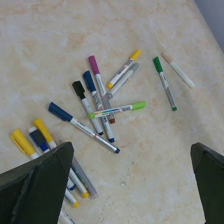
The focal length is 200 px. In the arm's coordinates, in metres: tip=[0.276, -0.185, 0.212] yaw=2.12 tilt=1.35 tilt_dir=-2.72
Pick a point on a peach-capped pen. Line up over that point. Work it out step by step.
Peach-capped pen: at (177, 69)
Where the gripper would land: (69, 183)
Offset right in the image ≈ 0.241 m
Offset up in the image ≈ 0.309 m
Image right, in the arm's axes = (cos(yaw), sin(yaw)) = (cos(2.12), sin(2.12)) = (-0.522, 0.853)
Image up, in the arm's axes = (-sin(yaw), cos(yaw)) = (-0.853, -0.522)
Move = offset right * image right + offset up * image up = 0.241 * (-0.522, 0.853) + 0.309 * (-0.853, -0.522) = (-0.389, 0.044) m
Target = tip + move = (0.276, -0.185) + (-0.389, 0.044) = (-0.113, -0.141) m
Distance to move = sqrt((-0.389)^2 + 0.044^2) = 0.391 m
Lined up before moving (within 0.02 m)? 0.391 >= 0.02, so no
